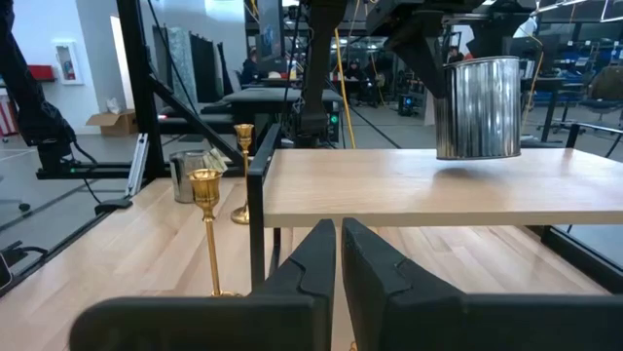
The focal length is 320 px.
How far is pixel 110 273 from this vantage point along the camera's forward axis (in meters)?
0.403

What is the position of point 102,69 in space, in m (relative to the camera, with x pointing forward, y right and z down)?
(3.149, -2.078, -1.074)

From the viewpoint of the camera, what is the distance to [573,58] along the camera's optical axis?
123.04 inches

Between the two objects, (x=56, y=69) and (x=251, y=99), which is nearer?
(x=251, y=99)

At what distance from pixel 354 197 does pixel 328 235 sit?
0.177 m

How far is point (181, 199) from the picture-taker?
2.026ft

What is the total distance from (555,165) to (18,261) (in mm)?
680

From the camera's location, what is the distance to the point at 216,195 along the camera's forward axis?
0.285m

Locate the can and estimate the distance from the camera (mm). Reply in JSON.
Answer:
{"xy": [477, 107], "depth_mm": 286}

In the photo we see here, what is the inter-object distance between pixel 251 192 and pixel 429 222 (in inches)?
5.30

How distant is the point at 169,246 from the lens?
1.531 feet

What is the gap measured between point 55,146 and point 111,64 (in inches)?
127.03

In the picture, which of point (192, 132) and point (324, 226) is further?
point (192, 132)

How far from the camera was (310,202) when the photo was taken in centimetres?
25.4

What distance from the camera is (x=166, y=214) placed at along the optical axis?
0.564m

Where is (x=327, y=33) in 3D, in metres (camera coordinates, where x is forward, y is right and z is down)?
(0.604, 0.034, -0.274)

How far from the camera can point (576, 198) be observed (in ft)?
0.869

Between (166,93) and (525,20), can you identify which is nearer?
(525,20)
